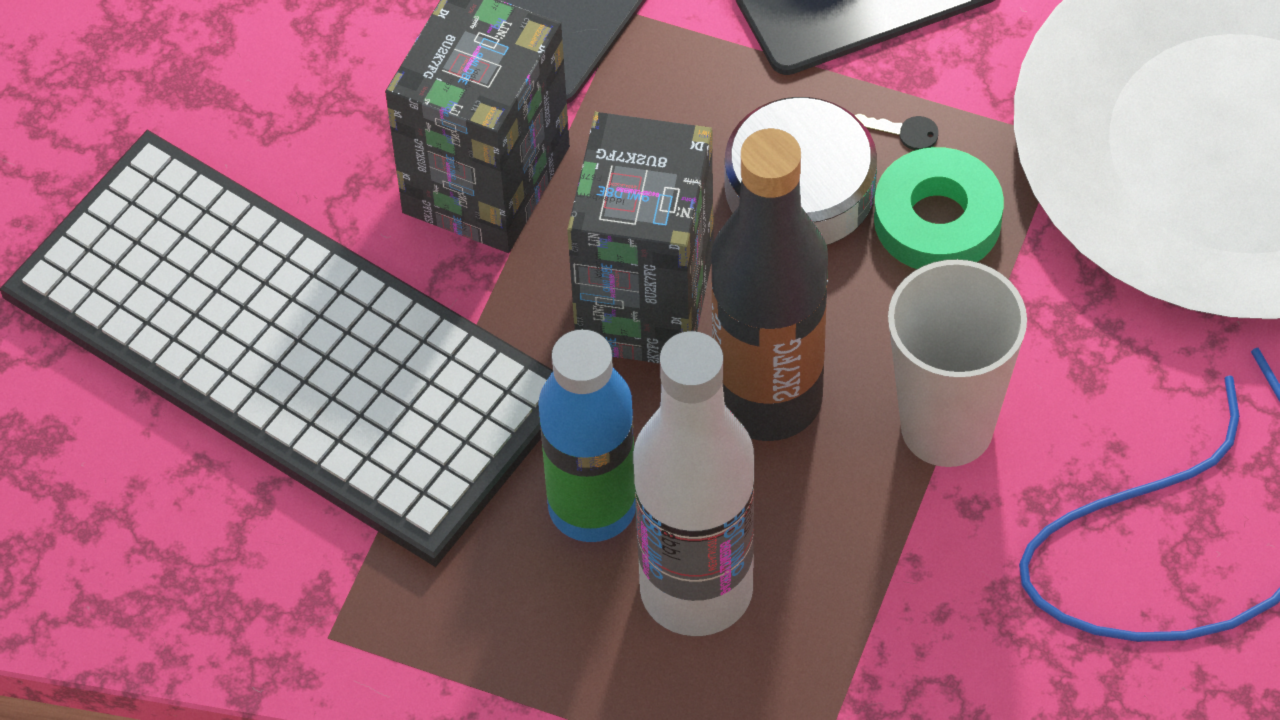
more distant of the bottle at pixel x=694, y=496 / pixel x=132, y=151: Pixel x=132, y=151.
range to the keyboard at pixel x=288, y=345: 2.02m.
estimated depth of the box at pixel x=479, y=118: 1.97m.
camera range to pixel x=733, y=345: 1.93m.
